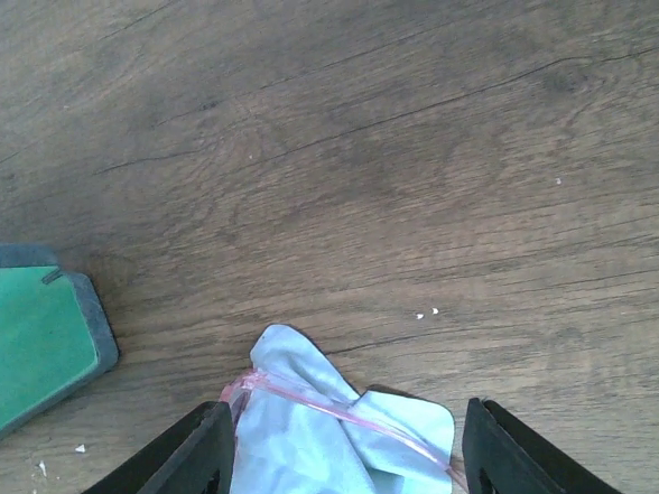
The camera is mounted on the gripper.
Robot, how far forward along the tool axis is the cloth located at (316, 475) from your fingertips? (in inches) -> 3.5in from the fingertips.
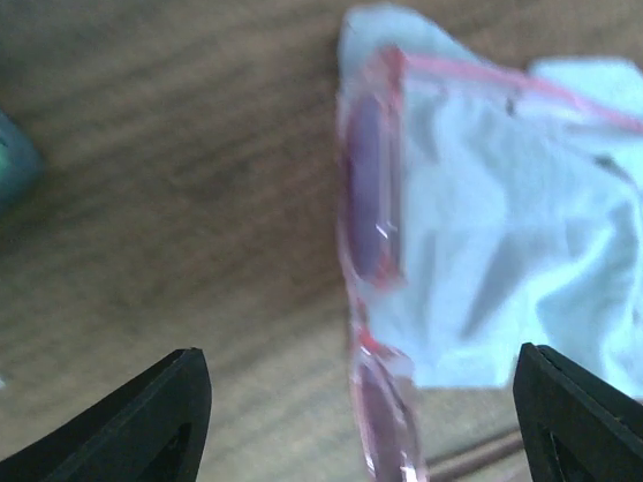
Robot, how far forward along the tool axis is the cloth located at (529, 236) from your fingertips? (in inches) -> 2.5in from the fingertips.
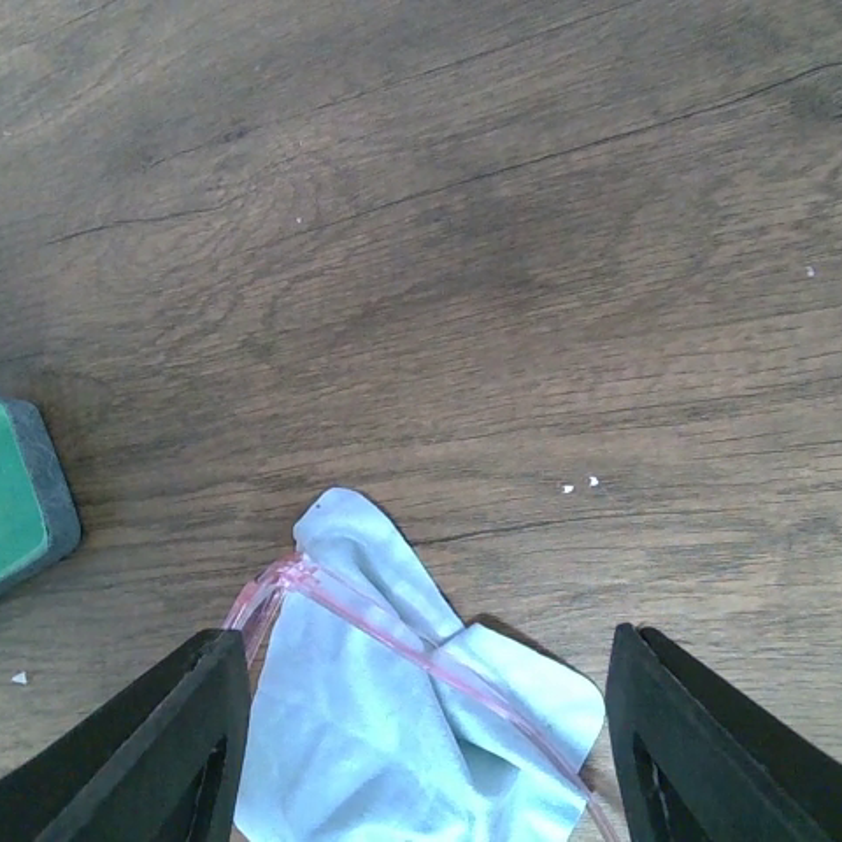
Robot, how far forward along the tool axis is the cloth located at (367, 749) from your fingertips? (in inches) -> 3.4in from the fingertips.
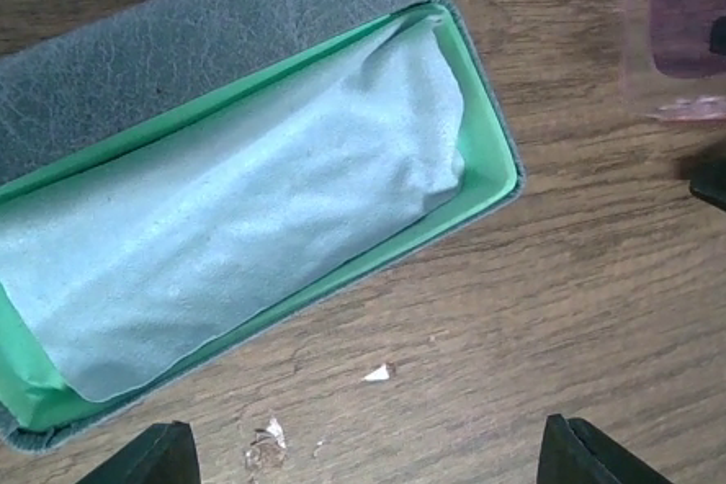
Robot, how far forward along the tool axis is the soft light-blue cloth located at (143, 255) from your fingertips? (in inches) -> 3.3in from the fingertips.
